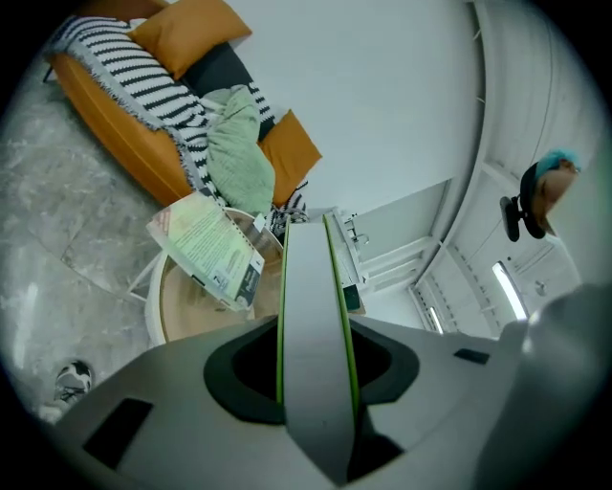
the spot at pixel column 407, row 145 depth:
1.004 meters.
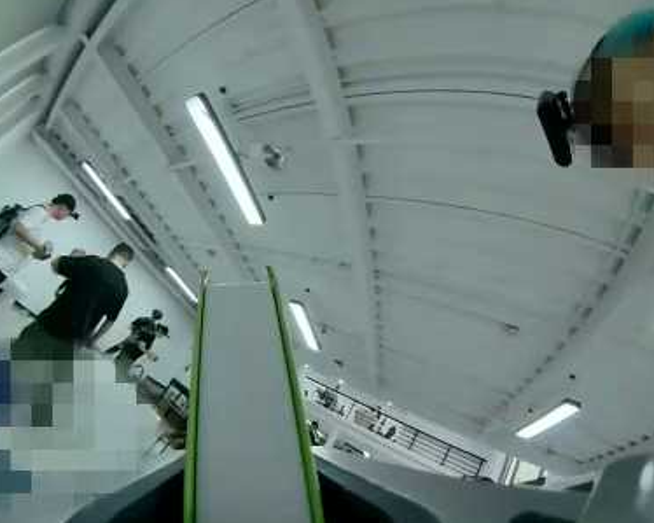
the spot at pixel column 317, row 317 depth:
4.018 meters.
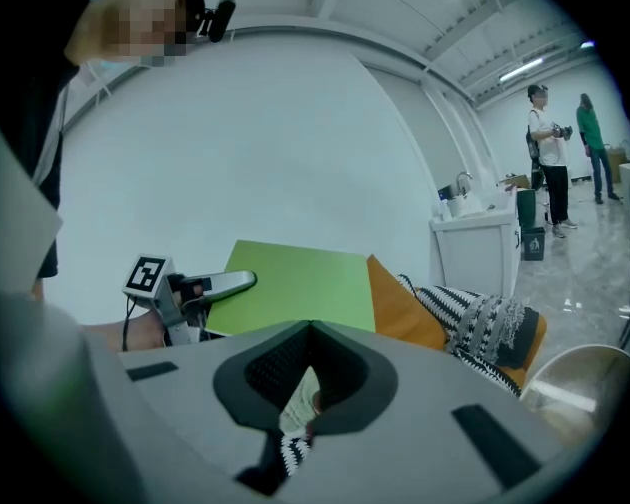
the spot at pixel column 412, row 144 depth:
0.826 meters.
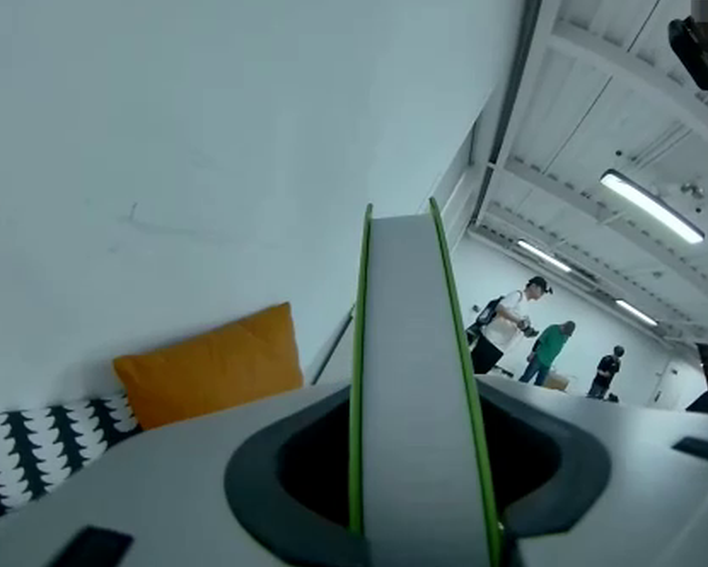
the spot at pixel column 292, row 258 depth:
0.607 meters.
